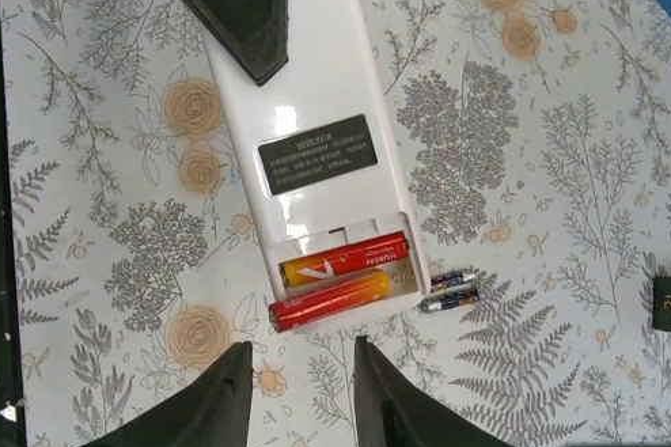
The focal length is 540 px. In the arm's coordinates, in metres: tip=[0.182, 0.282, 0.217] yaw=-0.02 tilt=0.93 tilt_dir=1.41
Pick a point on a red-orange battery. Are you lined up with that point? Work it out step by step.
Red-orange battery: pixel (351, 292)
Spot straight below the gripper: (250, 328)
Error right in the image ≈ 0.021 m
Error up in the image ≈ 0.018 m
Image right, in the arm's axes = (cos(yaw), sin(yaw)) = (cos(-0.02), sin(-0.02)) = (1.000, -0.020)
Image up, in the arm's axes = (-sin(yaw), cos(yaw)) = (0.020, 1.000)
Move = error right * image right + error up * image up = 0.021 * (1.000, -0.020) + 0.018 * (0.020, 1.000) = (0.021, 0.018) m
Target = tip + move = (0.182, 0.282) + (0.021, 0.018) = (0.203, 0.300) m
Length of the move = sqrt(0.021^2 + 0.018^2) = 0.028 m
Lined up (within 0.02 m)? 0.028 >= 0.02, so no
